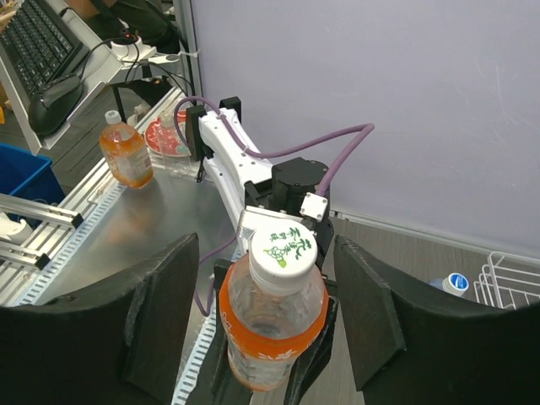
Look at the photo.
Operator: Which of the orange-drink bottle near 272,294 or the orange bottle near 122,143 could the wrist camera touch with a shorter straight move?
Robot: the orange-drink bottle
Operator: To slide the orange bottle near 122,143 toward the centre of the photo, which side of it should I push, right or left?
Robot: left
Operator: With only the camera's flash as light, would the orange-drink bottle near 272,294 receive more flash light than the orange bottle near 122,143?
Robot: yes
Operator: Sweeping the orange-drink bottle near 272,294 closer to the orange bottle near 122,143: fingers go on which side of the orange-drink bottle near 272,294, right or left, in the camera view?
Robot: right
